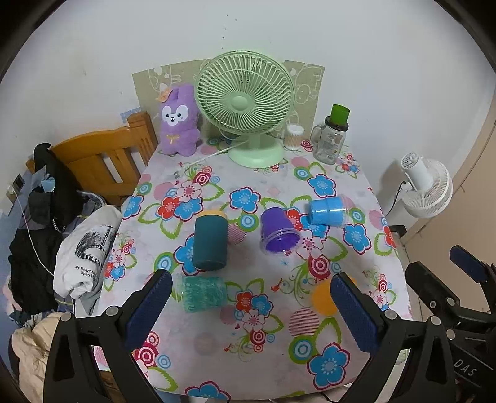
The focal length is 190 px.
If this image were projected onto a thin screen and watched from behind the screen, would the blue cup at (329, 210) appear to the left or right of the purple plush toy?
left
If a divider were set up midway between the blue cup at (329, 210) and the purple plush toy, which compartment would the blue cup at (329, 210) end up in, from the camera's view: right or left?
right
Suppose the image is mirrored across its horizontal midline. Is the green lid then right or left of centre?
right
